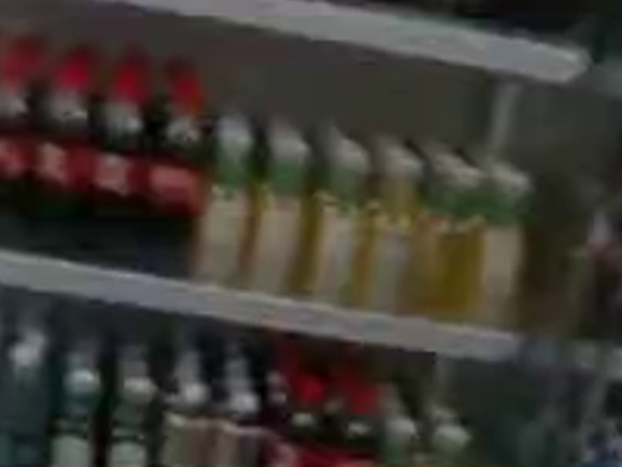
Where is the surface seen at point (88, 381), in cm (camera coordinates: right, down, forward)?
(-29.4, 19.4, 131.4)

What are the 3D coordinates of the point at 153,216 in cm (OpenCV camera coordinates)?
(-20.3, -2.1, 130.3)

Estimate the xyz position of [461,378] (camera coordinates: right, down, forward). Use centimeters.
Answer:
(21.1, 21.1, 150.7)

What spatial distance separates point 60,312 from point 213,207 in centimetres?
34.5

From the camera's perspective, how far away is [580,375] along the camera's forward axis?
128.1cm

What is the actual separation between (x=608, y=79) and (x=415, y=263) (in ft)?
1.024

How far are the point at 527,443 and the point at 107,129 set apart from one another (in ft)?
2.164

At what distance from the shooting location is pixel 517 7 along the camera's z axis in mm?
1376

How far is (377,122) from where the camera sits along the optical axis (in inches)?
65.87

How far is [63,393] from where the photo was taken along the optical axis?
133.4cm

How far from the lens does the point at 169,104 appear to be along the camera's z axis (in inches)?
51.34

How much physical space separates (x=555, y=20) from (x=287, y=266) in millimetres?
455

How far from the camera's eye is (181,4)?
1.242 metres

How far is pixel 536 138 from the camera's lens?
5.377ft

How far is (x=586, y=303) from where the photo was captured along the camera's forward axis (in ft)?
4.178

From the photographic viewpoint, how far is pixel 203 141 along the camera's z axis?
130.9cm

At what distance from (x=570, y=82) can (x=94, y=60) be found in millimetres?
622

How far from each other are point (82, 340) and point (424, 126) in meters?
0.644
